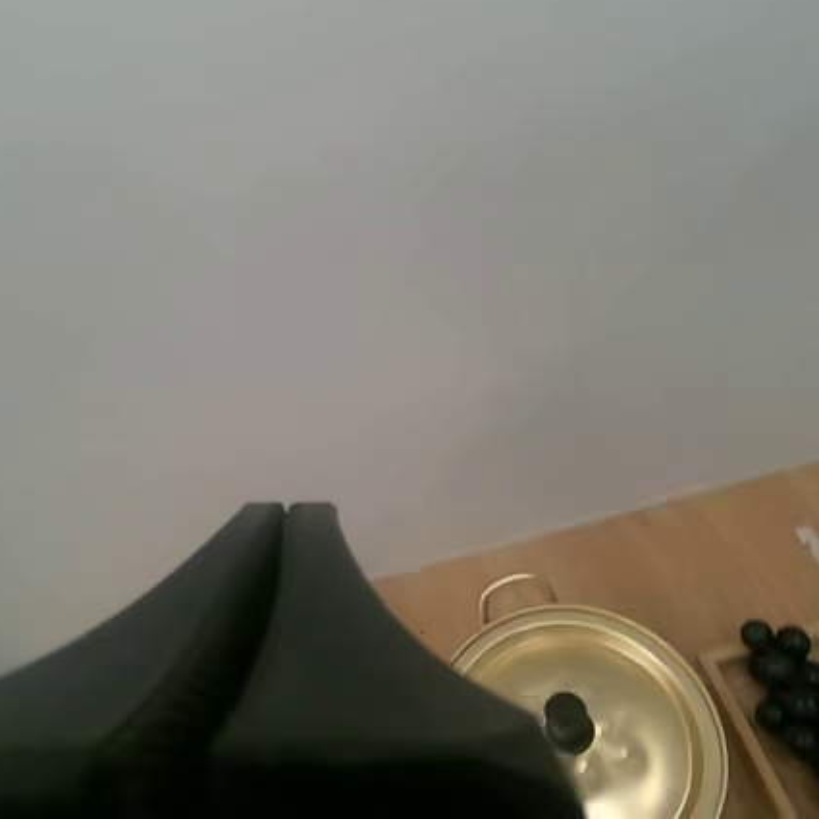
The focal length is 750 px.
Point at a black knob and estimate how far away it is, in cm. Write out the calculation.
Pixel: (571, 727)
Edges: (553, 695), (581, 751)
Span in pixels = sqrt((581 - 553)^2 + (751 - 695)^2) = 63 px
Real span: about 3.5 cm
Distance from the camera = focal length * real span / span in pixels = 750 * 3.5 / 63 = 41.7 cm
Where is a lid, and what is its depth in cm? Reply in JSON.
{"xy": [625, 713], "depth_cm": 44.1}
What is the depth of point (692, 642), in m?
0.540
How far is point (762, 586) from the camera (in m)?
0.561
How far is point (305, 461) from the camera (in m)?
0.559
